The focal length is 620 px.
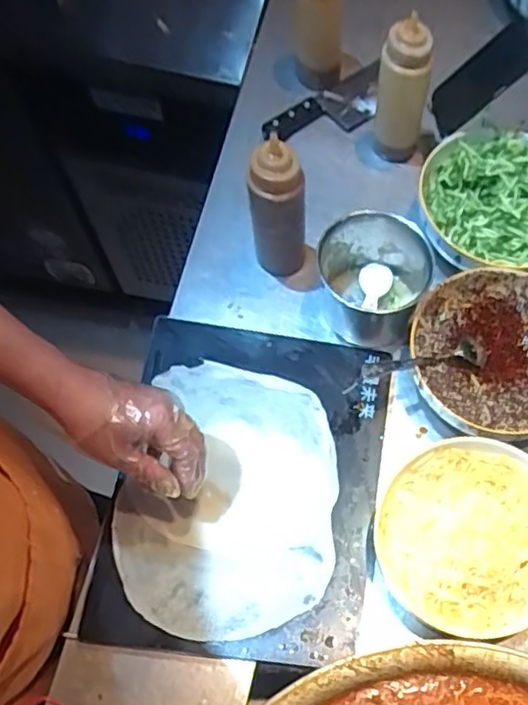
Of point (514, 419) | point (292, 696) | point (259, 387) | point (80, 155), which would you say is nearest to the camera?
point (292, 696)

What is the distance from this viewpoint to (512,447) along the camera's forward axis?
0.684 metres

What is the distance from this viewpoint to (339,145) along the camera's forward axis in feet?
3.323

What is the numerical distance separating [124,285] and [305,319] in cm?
81.0

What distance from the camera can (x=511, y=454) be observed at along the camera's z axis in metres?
0.684

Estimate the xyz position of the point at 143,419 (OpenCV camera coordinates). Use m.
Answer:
(-0.103, 0.067, 0.580)

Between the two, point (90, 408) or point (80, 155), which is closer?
point (90, 408)

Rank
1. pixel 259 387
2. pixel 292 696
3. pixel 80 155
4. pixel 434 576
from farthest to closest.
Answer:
pixel 80 155 → pixel 259 387 → pixel 434 576 → pixel 292 696

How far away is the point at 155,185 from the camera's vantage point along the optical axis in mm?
1293

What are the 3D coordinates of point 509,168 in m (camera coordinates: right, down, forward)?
(0.340, -0.241, 0.887)

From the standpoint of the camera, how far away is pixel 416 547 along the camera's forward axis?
0.654 metres

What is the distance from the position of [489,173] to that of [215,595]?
2.194 ft

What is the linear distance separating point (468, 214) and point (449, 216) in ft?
0.091

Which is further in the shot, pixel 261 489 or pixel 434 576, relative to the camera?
pixel 261 489

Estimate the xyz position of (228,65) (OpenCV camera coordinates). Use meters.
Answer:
(-0.034, -0.394, 1.069)

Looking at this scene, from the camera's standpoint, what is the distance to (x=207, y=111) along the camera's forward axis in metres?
1.102

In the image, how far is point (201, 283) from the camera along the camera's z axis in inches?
35.45

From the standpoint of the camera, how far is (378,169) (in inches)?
39.03

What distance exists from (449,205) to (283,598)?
594mm

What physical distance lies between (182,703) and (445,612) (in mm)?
303

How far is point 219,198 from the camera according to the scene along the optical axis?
0.964 m

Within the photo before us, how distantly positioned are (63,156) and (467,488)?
98.2cm

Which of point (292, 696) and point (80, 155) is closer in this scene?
point (292, 696)
